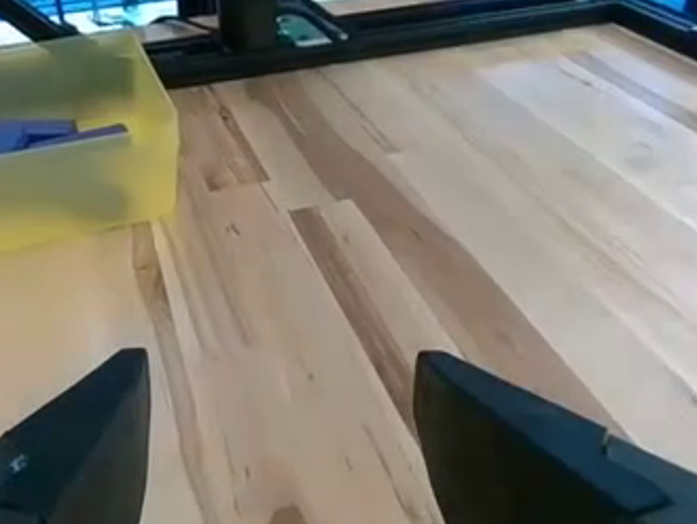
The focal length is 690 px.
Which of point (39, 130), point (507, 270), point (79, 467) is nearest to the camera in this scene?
point (79, 467)

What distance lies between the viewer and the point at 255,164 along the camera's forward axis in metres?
0.490

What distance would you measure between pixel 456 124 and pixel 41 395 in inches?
14.55

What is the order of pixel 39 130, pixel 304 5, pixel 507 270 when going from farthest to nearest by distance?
pixel 304 5 > pixel 39 130 > pixel 507 270

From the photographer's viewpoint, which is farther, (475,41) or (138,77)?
(475,41)

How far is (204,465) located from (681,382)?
220 millimetres

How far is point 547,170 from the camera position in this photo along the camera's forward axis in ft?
1.619

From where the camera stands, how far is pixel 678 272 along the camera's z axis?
1.336ft

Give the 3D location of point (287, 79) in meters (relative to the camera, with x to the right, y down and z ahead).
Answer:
(-0.056, -0.162, 0.611)

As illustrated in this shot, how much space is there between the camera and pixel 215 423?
0.997 ft

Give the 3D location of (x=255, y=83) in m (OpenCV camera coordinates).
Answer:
(-0.084, -0.157, 0.602)

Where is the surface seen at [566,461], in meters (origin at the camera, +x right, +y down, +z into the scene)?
(0.022, 0.020, 0.074)

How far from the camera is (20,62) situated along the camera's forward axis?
511 millimetres

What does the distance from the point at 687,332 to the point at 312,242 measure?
0.198m

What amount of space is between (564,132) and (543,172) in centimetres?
6.7

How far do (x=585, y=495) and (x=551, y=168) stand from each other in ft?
1.474

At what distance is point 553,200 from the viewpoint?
0.464m

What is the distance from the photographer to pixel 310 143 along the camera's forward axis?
1.699 ft

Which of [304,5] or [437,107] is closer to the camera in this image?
[437,107]

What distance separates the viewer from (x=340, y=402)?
0.319m

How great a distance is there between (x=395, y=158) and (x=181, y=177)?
15.3cm

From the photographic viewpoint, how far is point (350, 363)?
0.338 m

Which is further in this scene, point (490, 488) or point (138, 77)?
point (138, 77)
